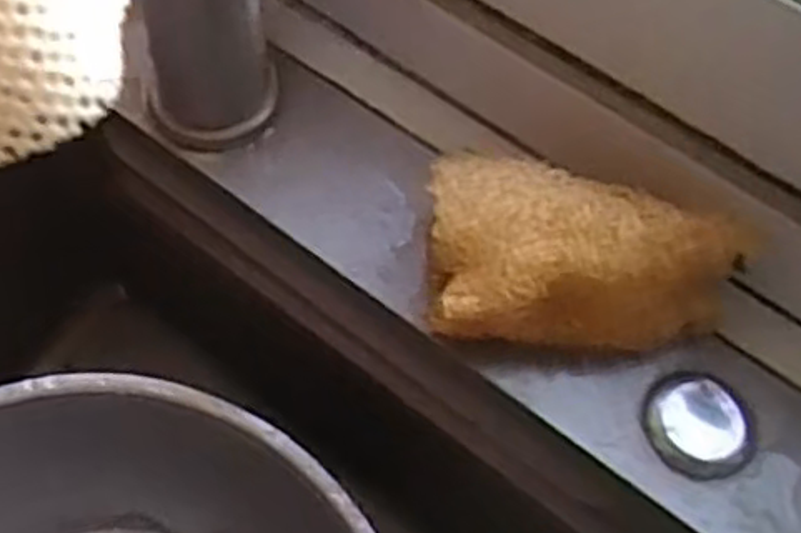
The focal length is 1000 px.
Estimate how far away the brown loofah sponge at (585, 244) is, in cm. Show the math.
Edge pixels: (427, 225), (741, 258)
Physical span ~ 11.3 cm
Span in the image = sqrt((741 - 427)**2 + (258 - 225)**2) = 316 px
Depth = focal length * physical span / span in the image = 1000 * 11.3 / 316 = 35.8 cm
